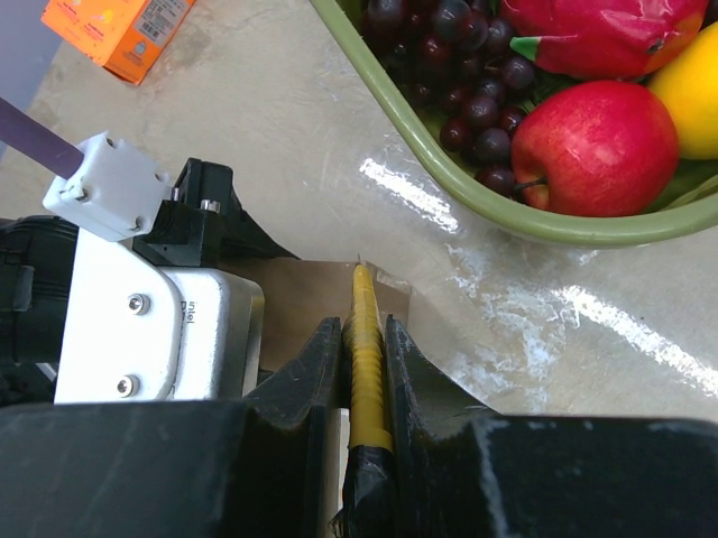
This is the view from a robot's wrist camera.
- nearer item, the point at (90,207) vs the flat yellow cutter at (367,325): The point at (90,207)
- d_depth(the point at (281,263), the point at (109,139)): 14.0 cm
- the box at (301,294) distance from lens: 23.4 cm
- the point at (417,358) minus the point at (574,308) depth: -18.0 cm
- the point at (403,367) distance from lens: 10.6 cm
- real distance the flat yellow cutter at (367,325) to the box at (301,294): 10.3 cm
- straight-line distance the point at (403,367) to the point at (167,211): 7.1 cm
